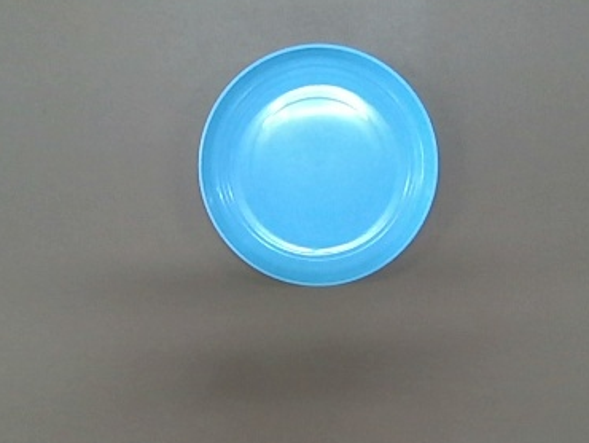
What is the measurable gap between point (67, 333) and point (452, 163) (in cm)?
37.8

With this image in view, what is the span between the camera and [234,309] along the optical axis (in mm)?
556

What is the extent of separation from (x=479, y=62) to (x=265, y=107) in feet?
0.600

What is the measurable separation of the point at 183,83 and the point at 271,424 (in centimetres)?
31.8

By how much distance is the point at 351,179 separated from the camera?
0.533 meters

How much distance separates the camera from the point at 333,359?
0.561 metres

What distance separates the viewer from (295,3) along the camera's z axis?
519mm

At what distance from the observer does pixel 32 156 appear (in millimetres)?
539

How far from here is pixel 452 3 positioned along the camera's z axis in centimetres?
51.8

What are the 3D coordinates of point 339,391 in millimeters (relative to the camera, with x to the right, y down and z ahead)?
(42, 158, 565)

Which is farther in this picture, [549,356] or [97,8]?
[549,356]

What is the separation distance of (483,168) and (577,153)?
81mm

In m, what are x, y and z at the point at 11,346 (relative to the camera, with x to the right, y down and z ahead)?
(-0.263, 0.116, 0.564)

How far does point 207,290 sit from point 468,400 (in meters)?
0.263

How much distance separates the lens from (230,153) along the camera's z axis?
1.731 feet

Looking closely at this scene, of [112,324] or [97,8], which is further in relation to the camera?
[112,324]

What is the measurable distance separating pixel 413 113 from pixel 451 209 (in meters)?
0.092

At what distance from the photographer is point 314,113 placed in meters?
0.527

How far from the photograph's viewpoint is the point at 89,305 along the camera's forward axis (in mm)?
557

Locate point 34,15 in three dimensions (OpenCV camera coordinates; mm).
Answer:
(-216, -170, 523)

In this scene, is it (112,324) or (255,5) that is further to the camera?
(112,324)
